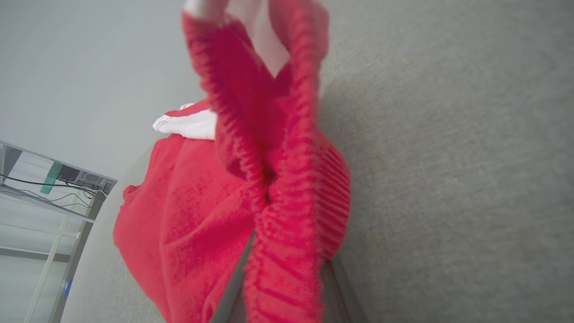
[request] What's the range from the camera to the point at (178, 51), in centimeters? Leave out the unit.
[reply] 52.4
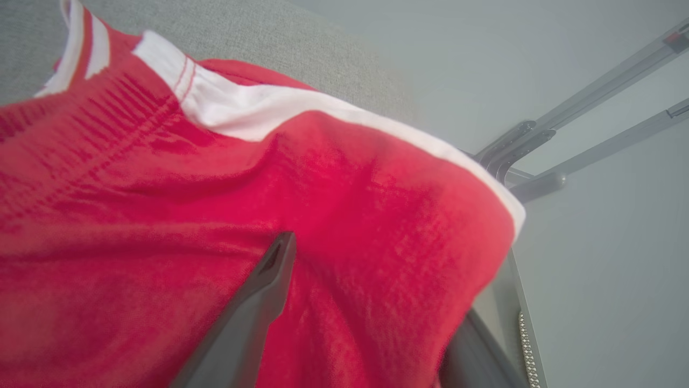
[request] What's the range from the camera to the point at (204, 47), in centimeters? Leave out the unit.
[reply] 16.2
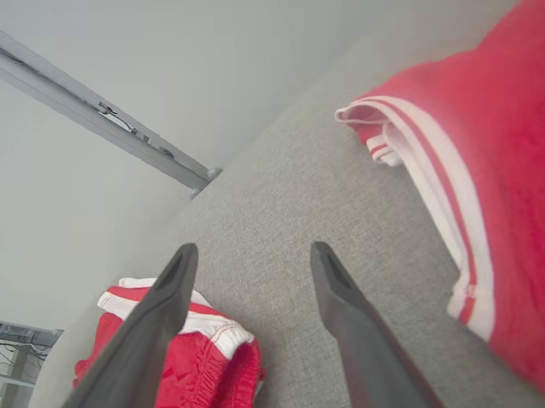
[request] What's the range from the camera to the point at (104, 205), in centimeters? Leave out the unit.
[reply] 65.0
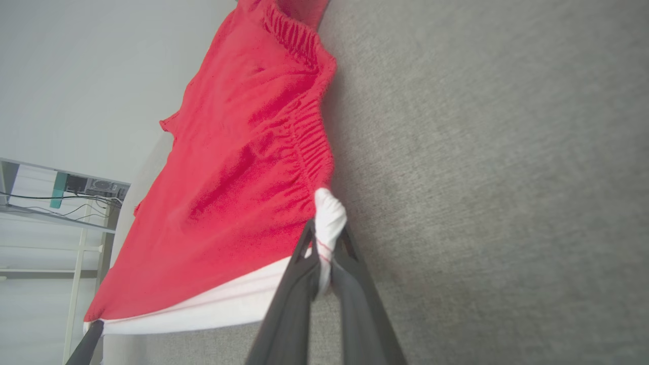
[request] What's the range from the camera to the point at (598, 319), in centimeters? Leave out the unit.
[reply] 5.3
